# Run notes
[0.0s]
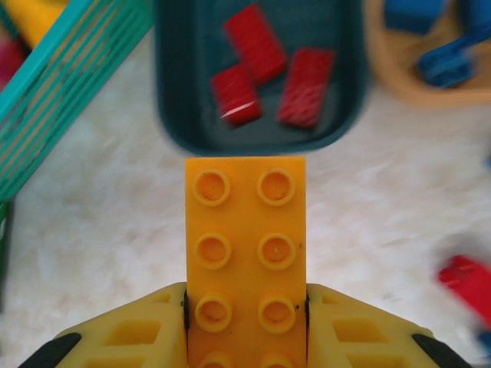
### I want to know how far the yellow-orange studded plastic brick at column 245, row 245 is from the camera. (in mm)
Looks like 75 millimeters.

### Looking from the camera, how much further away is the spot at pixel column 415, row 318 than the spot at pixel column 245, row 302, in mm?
The spot at pixel column 415, row 318 is 177 millimeters farther back.

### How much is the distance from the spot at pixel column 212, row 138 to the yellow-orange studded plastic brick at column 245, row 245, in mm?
Best guess: 234 millimeters.

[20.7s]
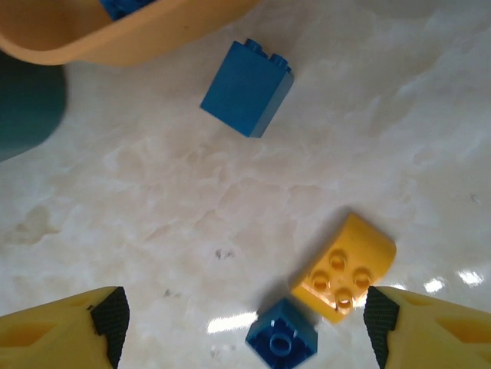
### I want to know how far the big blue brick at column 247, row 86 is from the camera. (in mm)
Roughly 153 millimeters.

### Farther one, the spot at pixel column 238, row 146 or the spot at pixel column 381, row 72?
My answer is the spot at pixel column 238, row 146.

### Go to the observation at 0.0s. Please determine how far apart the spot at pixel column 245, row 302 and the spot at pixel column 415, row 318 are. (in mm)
Just about 241 millimeters.

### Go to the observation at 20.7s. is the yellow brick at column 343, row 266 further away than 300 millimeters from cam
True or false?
False.

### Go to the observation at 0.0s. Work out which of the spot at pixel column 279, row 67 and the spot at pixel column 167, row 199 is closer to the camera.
That would be the spot at pixel column 279, row 67.

